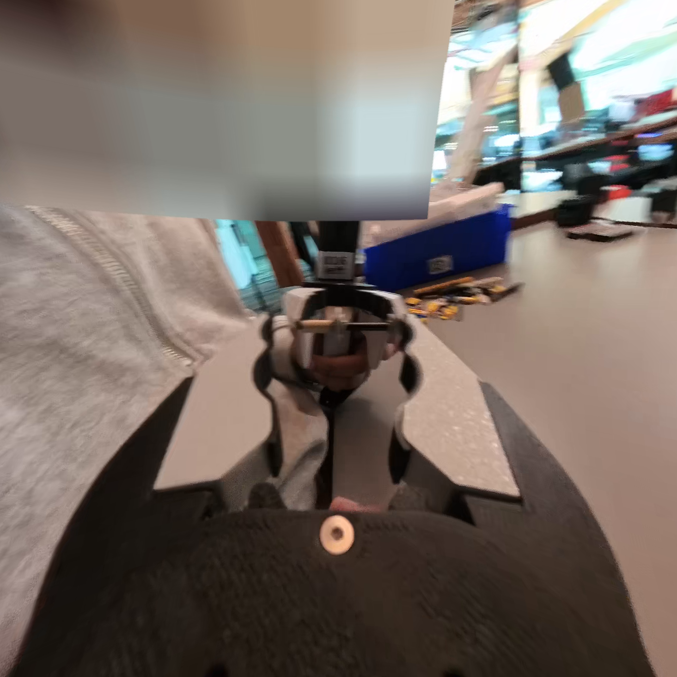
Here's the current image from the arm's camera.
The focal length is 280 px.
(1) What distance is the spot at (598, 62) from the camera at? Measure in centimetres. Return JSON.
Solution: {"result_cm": 426.0}
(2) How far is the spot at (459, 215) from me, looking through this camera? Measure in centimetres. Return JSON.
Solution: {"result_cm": 51.9}
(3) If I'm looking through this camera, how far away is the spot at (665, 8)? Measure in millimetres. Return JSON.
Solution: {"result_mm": 3804}
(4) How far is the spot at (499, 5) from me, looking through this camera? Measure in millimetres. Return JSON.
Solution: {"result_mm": 4366}
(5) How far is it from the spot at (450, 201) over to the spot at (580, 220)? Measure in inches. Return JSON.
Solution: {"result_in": 13.6}
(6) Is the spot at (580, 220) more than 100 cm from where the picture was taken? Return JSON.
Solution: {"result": false}
